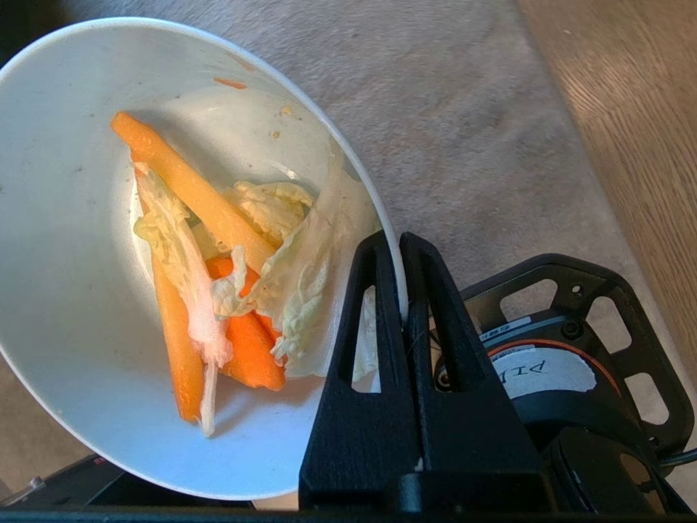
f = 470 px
> Compute the depth of the surface at (394, 53) in camera coordinates. Answer in mm.
718
> how far away is the surface at (499, 130) from the camera in this shot
Answer in mm.
723
> How far does the surface at (634, 152) lie from the point of view of this shot, in mm?
702
> What distance is the surface at (575, 180) from the camera at, in mm?
726
> the depth at the surface at (372, 88), in mm?
735
